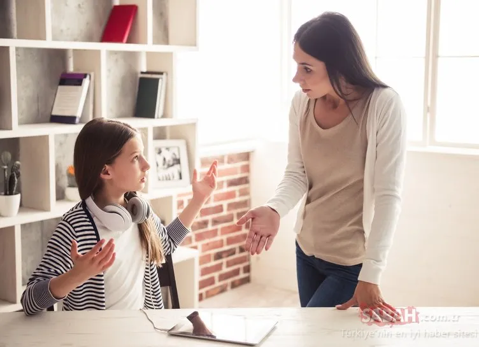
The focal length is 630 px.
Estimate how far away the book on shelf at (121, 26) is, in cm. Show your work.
Edges: (125, 4), (112, 42)
Actual size ≈ 20.5 cm
Size in the image = √((125 - 112)² + (42 - 4)²) = 40 px
Depth = focal length × actual size / size in the image = 630 × 20.5 / 40 = 322.9 cm
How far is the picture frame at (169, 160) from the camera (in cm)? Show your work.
Edges: (171, 139), (171, 187)
Actual size ≈ 26.4 cm
Size in the image = 187 - 139 = 48 px
Depth = focal length × actual size / size in the image = 630 × 26.4 / 48 = 346.5 cm
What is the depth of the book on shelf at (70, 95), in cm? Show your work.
Edges: (77, 72), (64, 123)
Actual size ≈ 25.0 cm
Size in the image = √((77 - 64)² + (123 - 72)²) = 53 px
Depth = focal length × actual size / size in the image = 630 × 25.0 / 53 = 297.2 cm
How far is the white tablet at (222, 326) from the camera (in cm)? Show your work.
Edges: (167, 332), (277, 321)
Actual size ≈ 28.6 cm
Size in the image = √((277 - 167)² + (332 - 321)²) = 111 px
Depth = focal length × actual size / size in the image = 630 × 28.6 / 111 = 162.3 cm
